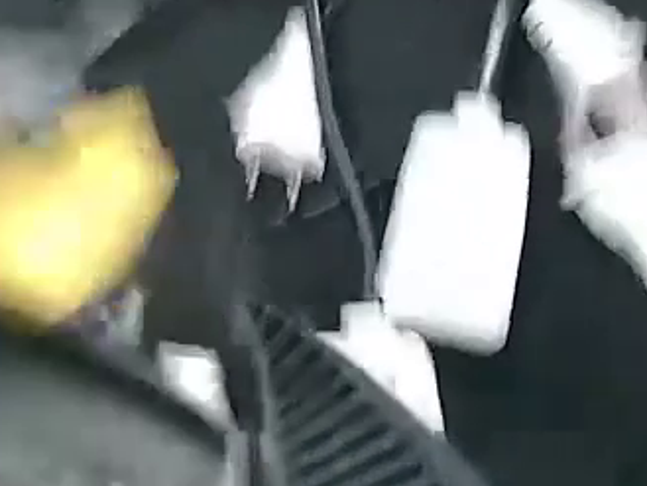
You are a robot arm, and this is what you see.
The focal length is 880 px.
<question>Guess how far the point at column 610, row 467 is from the lens.
(a) 0.087 metres (b) 0.139 metres (c) 0.223 metres (d) 0.054 metres</question>
<answer>c</answer>
<question>Give me the depth of the point at column 602, row 305.
(a) 0.231 metres (b) 0.123 metres (c) 0.434 metres</question>
<answer>a</answer>
<question>Less than 0.04 metres between the lens and the point at column 48, row 471?
(a) No (b) Yes</question>
<answer>a</answer>
<question>In this picture, how far from the camera is the point at column 510, row 313?
(a) 0.114 metres (b) 0.232 metres</question>
<answer>b</answer>
<question>I want the one farther from the camera, the point at column 640, row 121 or the point at column 345, row 447.
(a) the point at column 345, row 447 (b) the point at column 640, row 121</question>
<answer>b</answer>
<question>How far away does the point at column 561, row 6 sit from the point where this was shot?
(a) 0.159 metres (b) 0.250 metres</question>
<answer>b</answer>
